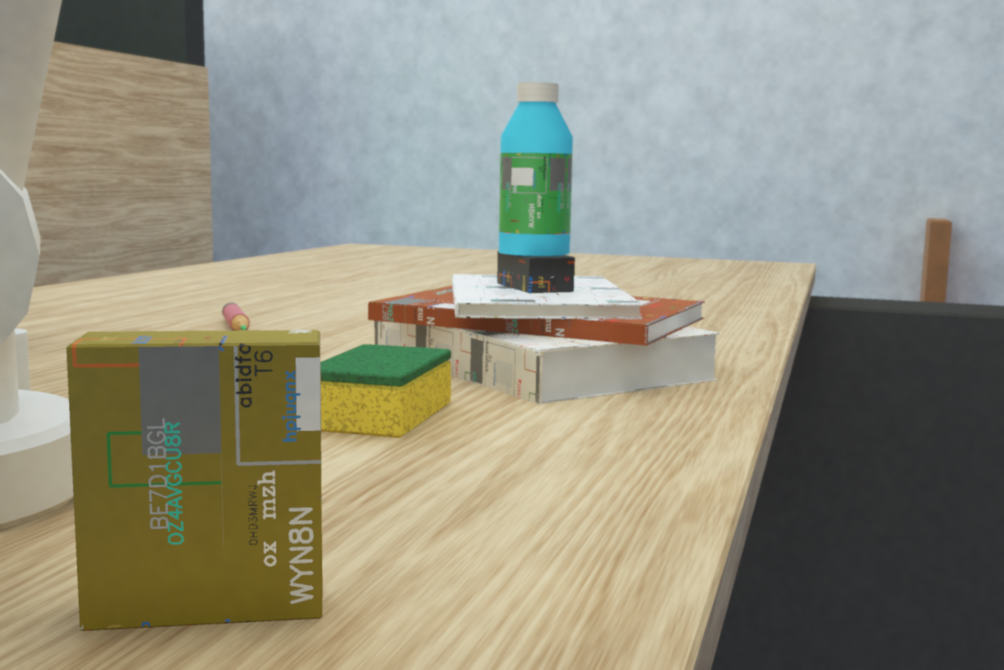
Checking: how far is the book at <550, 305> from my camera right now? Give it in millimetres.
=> 682
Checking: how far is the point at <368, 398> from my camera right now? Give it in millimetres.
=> 557
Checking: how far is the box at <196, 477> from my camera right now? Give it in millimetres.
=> 319
